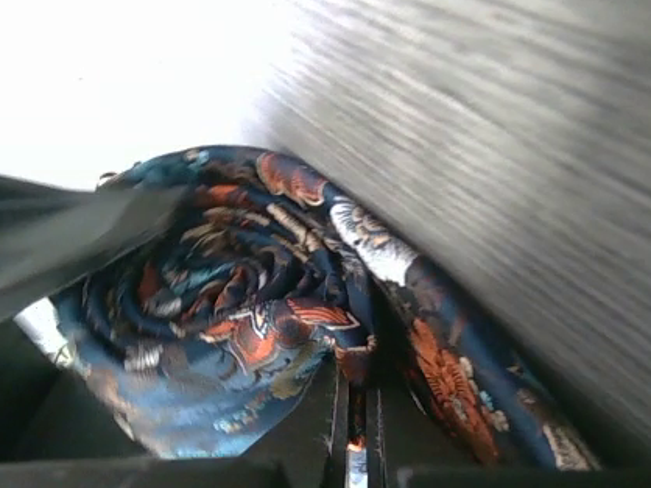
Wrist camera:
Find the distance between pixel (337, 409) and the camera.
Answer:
Roughly 10.4 cm.
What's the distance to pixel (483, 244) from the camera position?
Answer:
Roughly 8.1 cm.
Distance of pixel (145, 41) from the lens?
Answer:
Roughly 23.1 cm.
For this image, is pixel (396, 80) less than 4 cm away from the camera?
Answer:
No.
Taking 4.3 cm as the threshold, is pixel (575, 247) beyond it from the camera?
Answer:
Yes.
